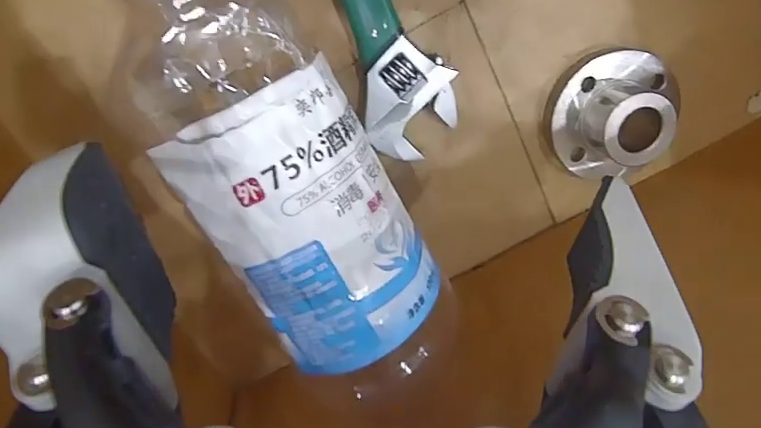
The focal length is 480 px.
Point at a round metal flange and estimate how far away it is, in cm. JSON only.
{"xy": [614, 107], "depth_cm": 17.7}
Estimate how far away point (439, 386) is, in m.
0.178
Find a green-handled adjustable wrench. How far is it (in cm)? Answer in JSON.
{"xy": [405, 81], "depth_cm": 18.1}
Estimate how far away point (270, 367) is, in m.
0.229
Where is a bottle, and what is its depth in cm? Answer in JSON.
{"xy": [237, 110], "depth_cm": 12.2}
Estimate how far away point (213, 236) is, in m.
0.139
